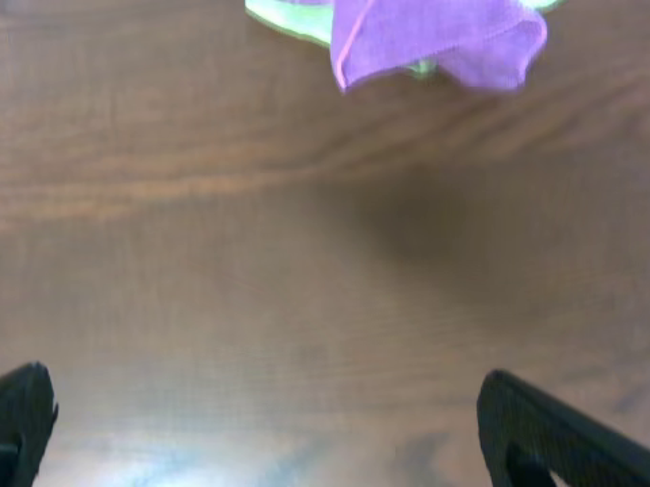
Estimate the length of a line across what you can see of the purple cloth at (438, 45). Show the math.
Real size ~ 14.0 cm
Endpoints: (332, 45), (543, 45)
Size in the image = 543 - 332 = 211 px
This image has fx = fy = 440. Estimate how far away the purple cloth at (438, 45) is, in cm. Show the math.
Depth = focal length * real size / size in the image = 440 * 14.0 / 211 = 29.2 cm
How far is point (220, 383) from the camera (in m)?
0.30
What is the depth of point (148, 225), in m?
0.34
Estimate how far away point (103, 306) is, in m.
0.32
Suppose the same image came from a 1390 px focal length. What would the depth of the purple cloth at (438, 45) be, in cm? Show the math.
Depth = focal length * real size / size in the image = 1390 * 14.0 / 211 = 92.2 cm
